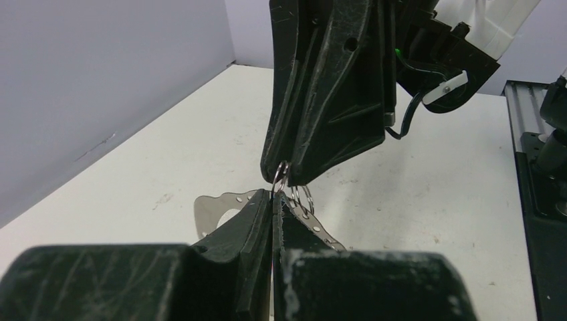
The range from the camera to the spot at pixel (326, 91) is 6 inches.
The range from the camera to the spot at pixel (551, 271) is 13 inches.
The range from the camera to the spot at pixel (159, 39) is 27 inches.
The range from the camera to the spot at pixel (544, 307) is 12 inches.
The range from the camera to the spot at pixel (473, 59) is 10 inches.
The range from the camera to the spot at pixel (539, 214) is 15 inches.
The z-distance from the camera to the spot at pixel (348, 153) is 7 inches.
